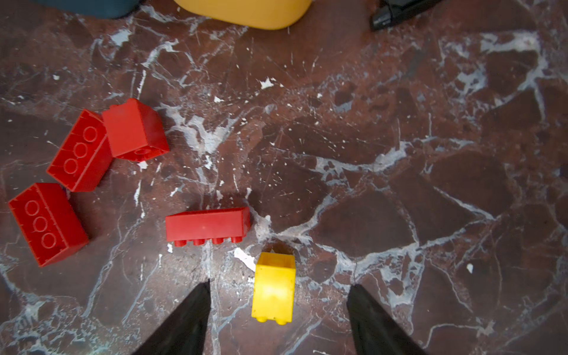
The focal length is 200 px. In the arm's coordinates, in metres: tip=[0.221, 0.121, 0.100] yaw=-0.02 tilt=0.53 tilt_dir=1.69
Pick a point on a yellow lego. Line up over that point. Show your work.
Yellow lego: pixel (275, 275)
Spot straight below the gripper: (282, 242)
Offset right in the image ≈ -0.005 m
Offset up in the image ≈ -0.016 m
Image right, in the arm's axes = (cos(yaw), sin(yaw)) = (cos(-0.02), sin(-0.02)) = (1.000, -0.020)
Image up, in the arm's axes = (-sin(yaw), cos(yaw)) = (0.020, 1.000)
Move = offset right × image right + offset up × image up = -0.005 × (1.000, -0.020) + (-0.016) × (0.020, 1.000) = (-0.005, -0.016) m
New position = tip + move = (0.221, 0.121) + (-0.005, -0.016) = (0.216, 0.105) m
Distance to move = √((-0.005)² + (-0.016)²) = 0.017 m
Lined up before moving (within 0.02 m)? 0.017 < 0.02, so yes
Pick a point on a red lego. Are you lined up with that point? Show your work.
Red lego: pixel (133, 122)
Spot straight below the gripper: (282, 242)
Offset right in the image ≈ -0.122 m
Offset up in the image ≈ 0.099 m
Image right, in the arm's axes = (cos(yaw), sin(yaw)) = (cos(-0.02), sin(-0.02)) = (1.000, -0.020)
Image up, in the arm's axes = (-sin(yaw), cos(yaw)) = (0.020, 1.000)
Move = offset right × image right + offset up × image up = -0.122 × (1.000, -0.020) + 0.099 × (0.020, 1.000) = (-0.120, 0.101) m
New position = tip + move = (0.221, 0.121) + (-0.120, 0.101) = (0.101, 0.222) m
Distance to move = √((-0.120)² + 0.101²) = 0.157 m
Lined up (within 0.02 m)? 0.157 ≥ 0.02, so no
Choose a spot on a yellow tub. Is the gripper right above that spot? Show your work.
Yellow tub: pixel (261, 14)
Spot straight below the gripper: (282, 242)
Offset right in the image ≈ -0.016 m
Offset up in the image ≈ 0.181 m
Image right, in the arm's axes = (cos(yaw), sin(yaw)) = (cos(-0.02), sin(-0.02)) = (1.000, -0.020)
Image up, in the arm's axes = (-sin(yaw), cos(yaw)) = (0.020, 1.000)
Move = offset right × image right + offset up × image up = -0.016 × (1.000, -0.020) + 0.181 × (0.020, 1.000) = (-0.012, 0.181) m
New position = tip + move = (0.221, 0.121) + (-0.012, 0.181) = (0.209, 0.302) m
Distance to move = √((-0.012)² + 0.181²) = 0.181 m
Lined up (within 0.02 m)? 0.181 ≥ 0.02, so no
